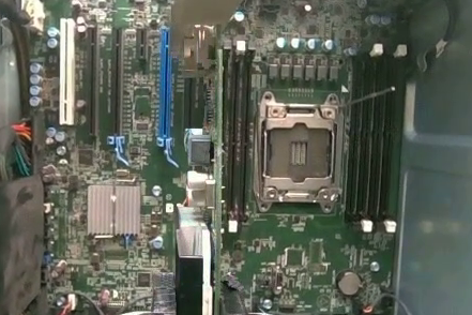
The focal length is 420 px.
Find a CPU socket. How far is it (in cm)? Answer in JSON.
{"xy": [297, 135], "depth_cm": 36.0}
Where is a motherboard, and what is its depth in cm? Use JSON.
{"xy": [308, 104], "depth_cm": 35.9}
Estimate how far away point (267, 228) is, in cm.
36.8
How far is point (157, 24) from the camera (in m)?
0.353
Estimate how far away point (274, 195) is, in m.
0.360
